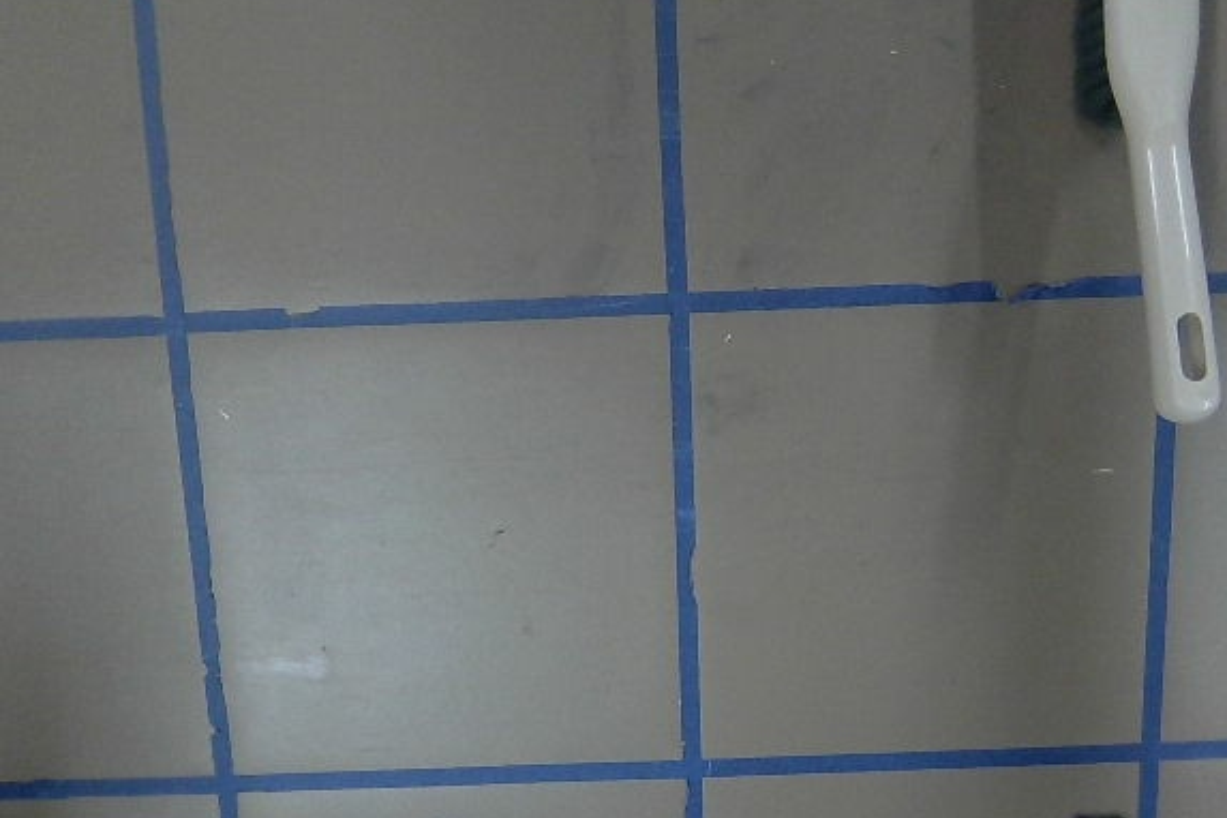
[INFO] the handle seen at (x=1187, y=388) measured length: 12 centimetres
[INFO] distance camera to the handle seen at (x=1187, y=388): 40 centimetres
